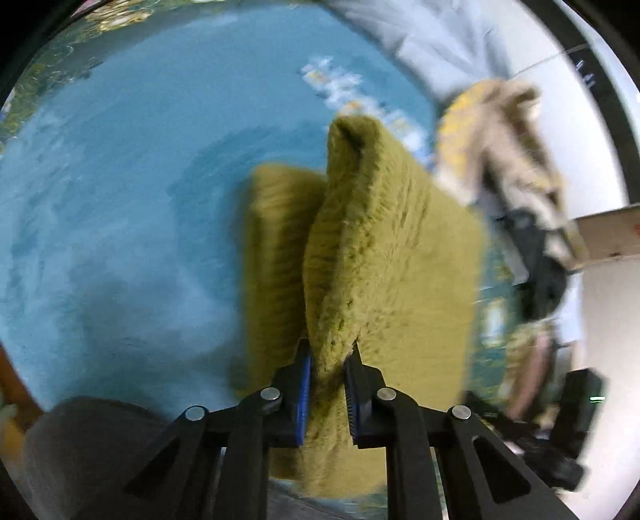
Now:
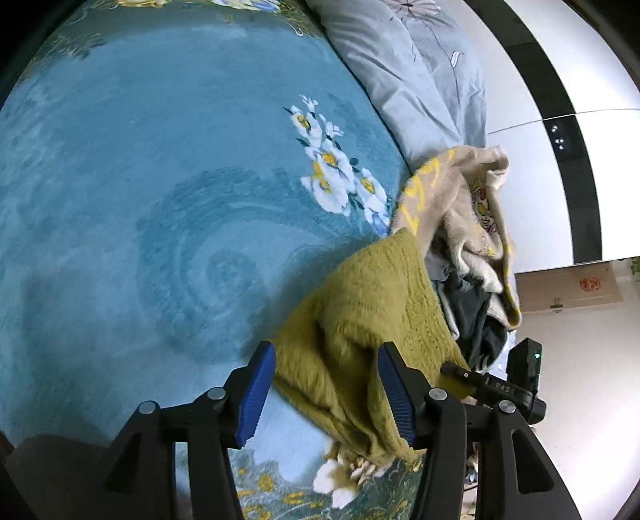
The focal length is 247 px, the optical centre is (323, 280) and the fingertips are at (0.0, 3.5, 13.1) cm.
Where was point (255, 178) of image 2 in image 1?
[279, 132]
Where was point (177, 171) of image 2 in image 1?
[197, 140]
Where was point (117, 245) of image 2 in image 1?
[152, 213]
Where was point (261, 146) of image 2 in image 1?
[279, 105]
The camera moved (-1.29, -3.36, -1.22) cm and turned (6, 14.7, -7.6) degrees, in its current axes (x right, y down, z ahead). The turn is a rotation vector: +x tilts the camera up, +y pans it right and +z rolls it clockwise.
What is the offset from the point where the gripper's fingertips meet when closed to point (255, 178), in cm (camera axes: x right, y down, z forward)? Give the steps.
Match in image 1: (279, 132)
Lens distortion: too large to triangulate
Depth by eye: about 22.9 cm
Right of the camera: about -6.9 cm
Down from the camera: about -10.4 cm
Offset = (right, down, depth) - fingertips = (-6.9, -10.4, 22.9) - (0.0, 3.5, 13.1) = (-6.9, -13.9, 9.8) cm
Between the fingers? no
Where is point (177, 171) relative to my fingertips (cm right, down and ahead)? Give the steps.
Match in image 1: (197, 140)
Lens distortion: too large to triangulate
Depth by eye: about 17.5 cm
Right of the camera: about -13.0 cm
Down from the camera: about -9.8 cm
Offset = (right, down, depth) - fingertips = (-13.0, -9.8, 17.5) - (0.0, 3.5, 13.1) = (-13.0, -13.3, 4.4) cm
Between the fingers? no
